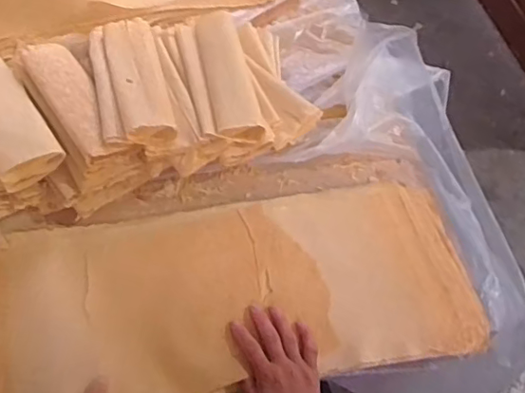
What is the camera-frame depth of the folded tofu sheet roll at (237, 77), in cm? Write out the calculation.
Edge pixels: (222, 12), (264, 142)
Real size across the line of sight ~ 23.5 cm
Size in the image = sqrt((264 - 222)**2 + (142 - 12)**2) = 137 px
Focal length ~ 530 px
Distance = focal length * real size / size in the image = 530 * 23.5 / 137 = 90.9 cm
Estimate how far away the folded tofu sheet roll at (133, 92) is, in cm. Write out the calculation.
Edge pixels: (136, 19), (155, 150)
Real size across the line of sight ~ 21.4 cm
Size in the image = sqrt((155 - 136)**2 + (150 - 19)**2) = 132 px
Distance = focal length * real size / size in the image = 530 * 21.4 / 132 = 85.9 cm
